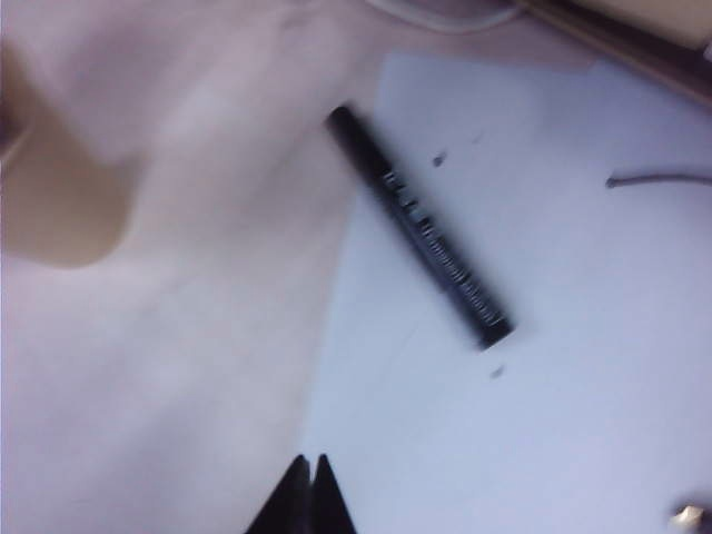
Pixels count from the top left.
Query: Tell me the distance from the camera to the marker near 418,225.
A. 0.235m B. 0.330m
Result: A.
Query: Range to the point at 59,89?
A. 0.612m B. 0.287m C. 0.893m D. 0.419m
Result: B.
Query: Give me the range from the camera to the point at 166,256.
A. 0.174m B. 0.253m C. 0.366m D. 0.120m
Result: B.
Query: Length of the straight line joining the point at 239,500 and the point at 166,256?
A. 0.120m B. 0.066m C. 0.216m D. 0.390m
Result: A.
